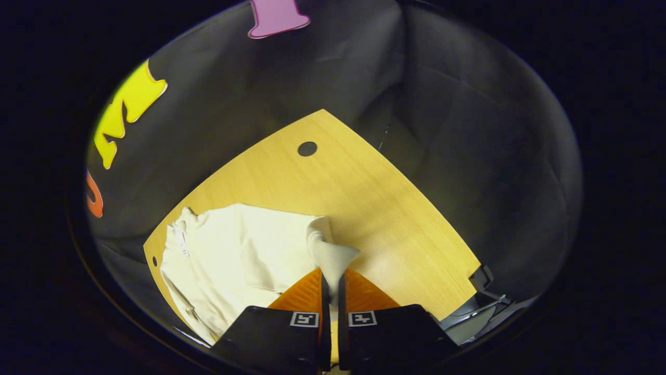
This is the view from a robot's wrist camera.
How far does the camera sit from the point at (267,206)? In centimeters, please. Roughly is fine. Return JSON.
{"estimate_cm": 39}
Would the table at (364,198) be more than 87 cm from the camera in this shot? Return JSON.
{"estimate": false}
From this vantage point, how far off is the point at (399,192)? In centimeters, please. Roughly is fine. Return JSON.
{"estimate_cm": 37}
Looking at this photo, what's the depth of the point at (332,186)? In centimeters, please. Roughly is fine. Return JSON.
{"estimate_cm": 40}
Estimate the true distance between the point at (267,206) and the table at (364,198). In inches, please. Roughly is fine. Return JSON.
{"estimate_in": 9}
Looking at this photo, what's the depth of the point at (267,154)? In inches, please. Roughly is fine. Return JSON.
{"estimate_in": 19}
